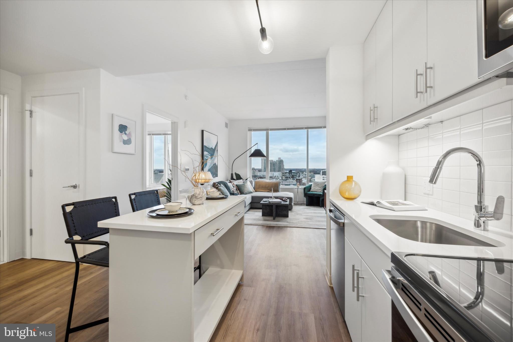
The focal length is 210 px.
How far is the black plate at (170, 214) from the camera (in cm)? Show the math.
Opposite edges: (147, 213), (193, 212)
Physical size ≈ 29.6 cm
Apparent size = √((193 − 147)² + (213 − 212)²) = 46 px
Depth = focal length × physical size / apparent size = 210 × 29.6 / 46 = 135.1 cm
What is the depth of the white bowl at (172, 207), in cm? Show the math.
Opposite edges: (164, 206), (182, 203)
Physical size ≈ 11.9 cm
Apparent size = √((182 − 164)² + (206 − 203)²) = 18 px
Depth = focal length × physical size / apparent size = 210 × 11.9 / 18 = 138.8 cm
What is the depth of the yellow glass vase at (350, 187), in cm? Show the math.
Opposite edges: (350, 175), (350, 200)
Physical size ≈ 22.6 cm
Apparent size = 200 − 175 = 25 px
Depth = focal length × physical size / apparent size = 210 × 22.6 / 25 = 189.8 cm
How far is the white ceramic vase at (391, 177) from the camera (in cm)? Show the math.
Opposite edges: (393, 160), (393, 199)
Physical size ≈ 34.8 cm
Apparent size = 199 − 160 = 39 px
Depth = focal length × physical size / apparent size = 210 × 34.8 / 39 = 187.4 cm
